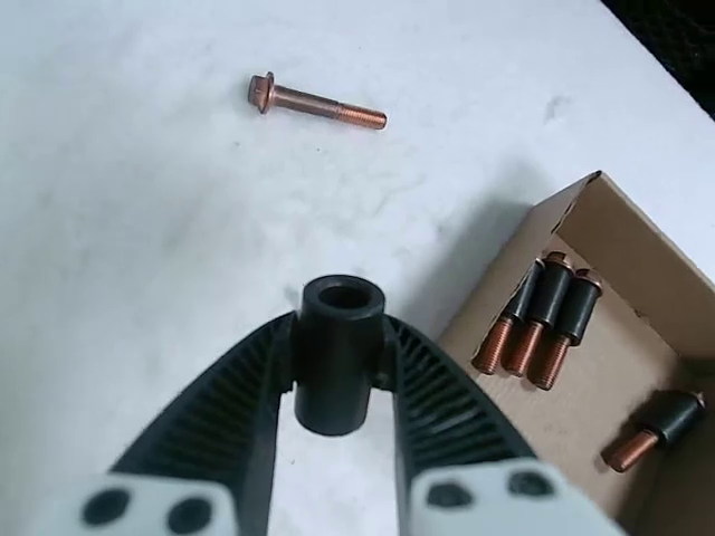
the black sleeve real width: 0.9 inches
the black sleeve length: 1.7 inches
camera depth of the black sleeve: 4.7 inches
